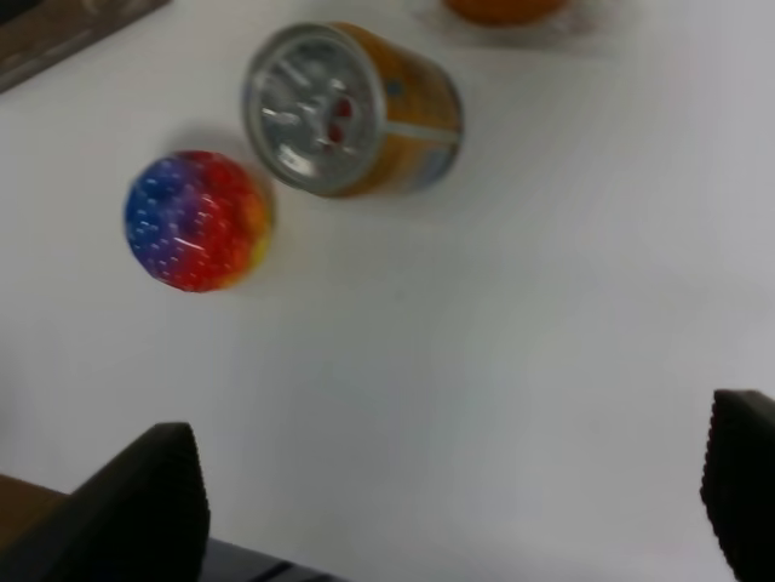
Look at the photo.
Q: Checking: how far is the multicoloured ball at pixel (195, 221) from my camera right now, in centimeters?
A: 33.6 cm
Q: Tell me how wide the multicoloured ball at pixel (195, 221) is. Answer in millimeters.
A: 65 mm
